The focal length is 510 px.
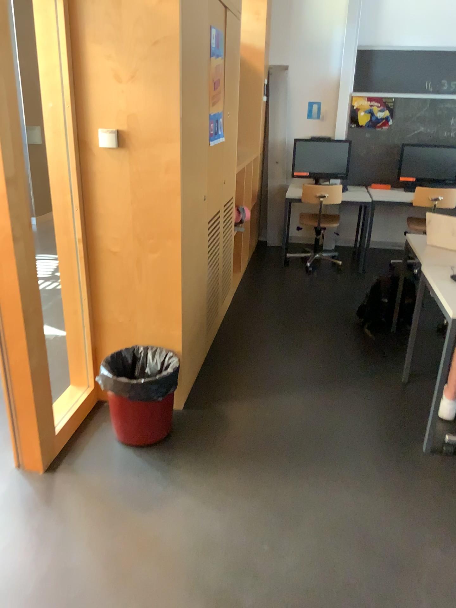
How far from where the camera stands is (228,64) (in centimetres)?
327

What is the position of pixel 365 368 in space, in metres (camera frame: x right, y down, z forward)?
(0.90, 0.46, 3.27)

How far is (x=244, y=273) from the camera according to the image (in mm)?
4922

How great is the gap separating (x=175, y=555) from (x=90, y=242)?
1.42 metres

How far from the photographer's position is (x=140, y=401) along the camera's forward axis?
224 centimetres

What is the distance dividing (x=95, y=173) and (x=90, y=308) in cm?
67

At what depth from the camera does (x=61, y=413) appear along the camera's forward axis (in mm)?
2521

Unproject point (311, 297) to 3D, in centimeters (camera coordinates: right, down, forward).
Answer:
(75, 0, 450)

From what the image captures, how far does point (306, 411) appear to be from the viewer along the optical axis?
2.77 m

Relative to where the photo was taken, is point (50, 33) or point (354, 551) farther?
point (50, 33)

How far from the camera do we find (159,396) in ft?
7.47

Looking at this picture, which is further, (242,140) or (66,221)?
(242,140)

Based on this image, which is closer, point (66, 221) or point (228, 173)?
point (66, 221)

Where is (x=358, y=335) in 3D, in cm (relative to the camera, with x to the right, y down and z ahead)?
(97, 28, 373)

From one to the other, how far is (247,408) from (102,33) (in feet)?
6.35

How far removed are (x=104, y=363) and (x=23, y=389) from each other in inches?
21.5

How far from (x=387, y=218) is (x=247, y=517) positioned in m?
3.68

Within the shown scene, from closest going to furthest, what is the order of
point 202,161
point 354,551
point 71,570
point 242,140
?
point 71,570 → point 354,551 → point 202,161 → point 242,140

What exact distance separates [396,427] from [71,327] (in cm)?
177

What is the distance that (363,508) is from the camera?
2.10 meters

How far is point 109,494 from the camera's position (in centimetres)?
213

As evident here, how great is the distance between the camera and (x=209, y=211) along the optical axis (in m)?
2.89

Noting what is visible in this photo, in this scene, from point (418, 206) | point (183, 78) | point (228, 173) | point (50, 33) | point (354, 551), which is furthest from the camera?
point (418, 206)
